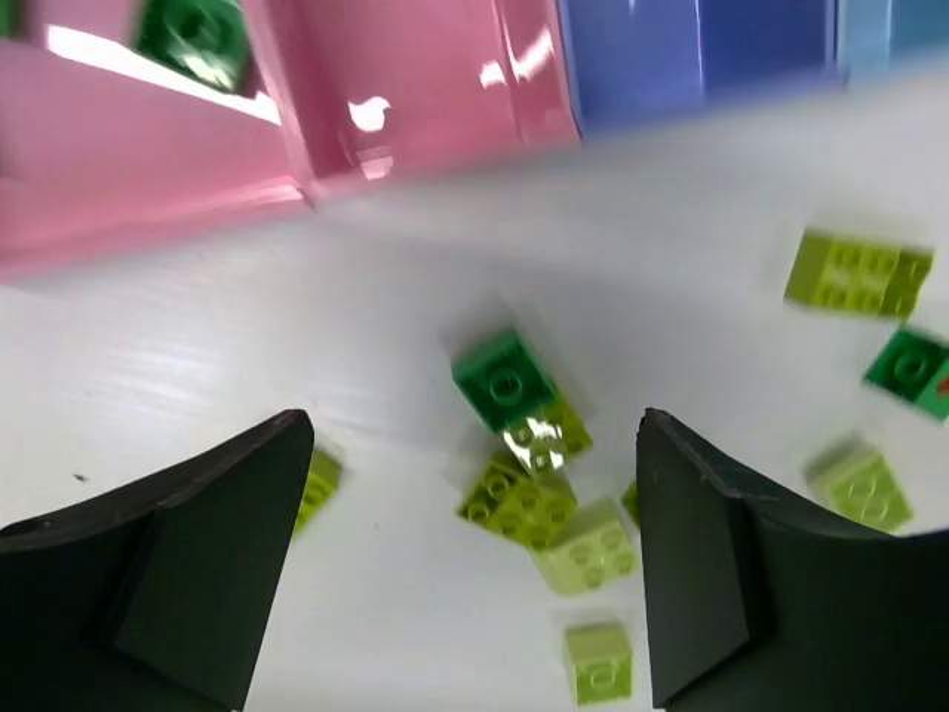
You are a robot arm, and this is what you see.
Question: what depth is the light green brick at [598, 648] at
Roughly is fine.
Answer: 30 cm.

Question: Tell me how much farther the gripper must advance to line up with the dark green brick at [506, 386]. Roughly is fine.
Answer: 6 cm.

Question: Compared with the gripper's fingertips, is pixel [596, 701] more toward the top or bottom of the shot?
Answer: Bottom.

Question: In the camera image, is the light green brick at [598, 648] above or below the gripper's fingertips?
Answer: Below.

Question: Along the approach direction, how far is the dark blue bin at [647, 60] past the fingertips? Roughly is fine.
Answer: 14 cm.

